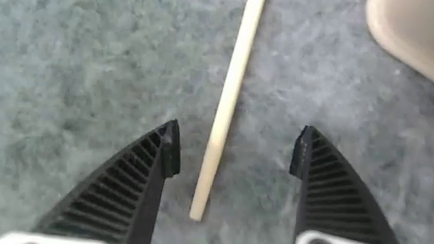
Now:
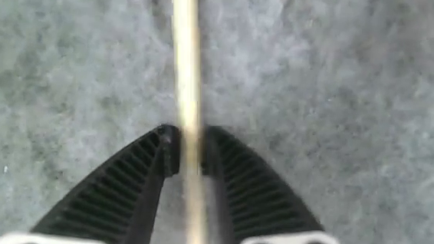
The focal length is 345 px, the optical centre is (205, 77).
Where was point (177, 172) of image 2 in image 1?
on the gripper
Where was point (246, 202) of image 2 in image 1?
on the gripper
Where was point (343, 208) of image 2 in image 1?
out of view
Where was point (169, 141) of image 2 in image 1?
on the gripper
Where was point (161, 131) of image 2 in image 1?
on the gripper
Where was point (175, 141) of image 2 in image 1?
on the gripper
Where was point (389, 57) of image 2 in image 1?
out of view
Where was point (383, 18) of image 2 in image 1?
out of view
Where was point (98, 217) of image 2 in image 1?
on the gripper
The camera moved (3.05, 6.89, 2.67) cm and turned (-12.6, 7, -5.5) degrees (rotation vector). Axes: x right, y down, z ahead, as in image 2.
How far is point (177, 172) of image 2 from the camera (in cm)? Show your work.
Same point in image 1: it moves with the camera, so can't triangulate
Estimated depth ≈ 11.6 cm
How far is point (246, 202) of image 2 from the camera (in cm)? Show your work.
Same point in image 1: it moves with the camera, so can't triangulate
Estimated depth ≈ 9.0 cm
